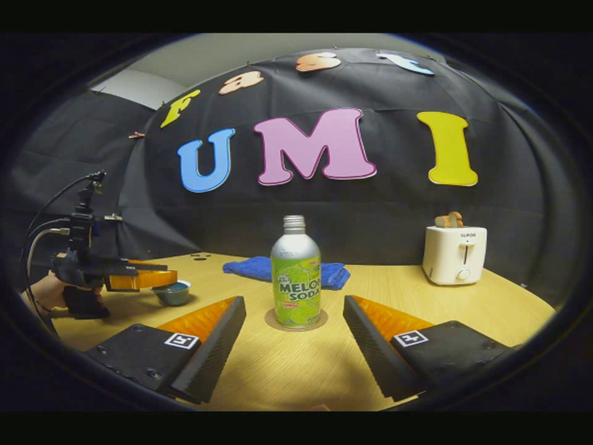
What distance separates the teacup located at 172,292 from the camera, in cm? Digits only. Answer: 26.2
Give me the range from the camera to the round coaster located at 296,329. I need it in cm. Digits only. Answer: 23.1
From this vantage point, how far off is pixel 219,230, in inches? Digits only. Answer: 28.1
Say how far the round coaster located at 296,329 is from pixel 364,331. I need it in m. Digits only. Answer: 0.179
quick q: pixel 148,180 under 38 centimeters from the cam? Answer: No
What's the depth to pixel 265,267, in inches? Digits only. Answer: 18.9
